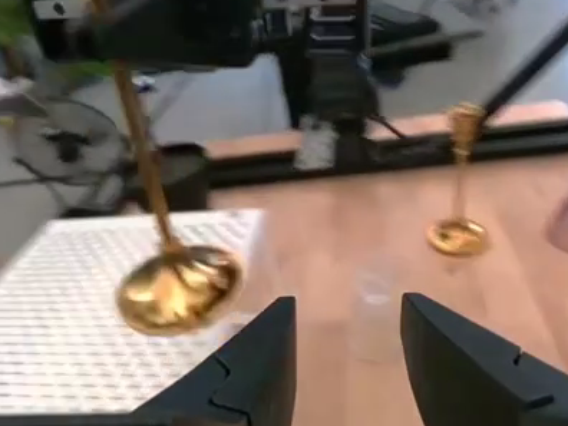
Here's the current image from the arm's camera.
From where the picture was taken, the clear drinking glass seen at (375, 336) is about 45cm away.
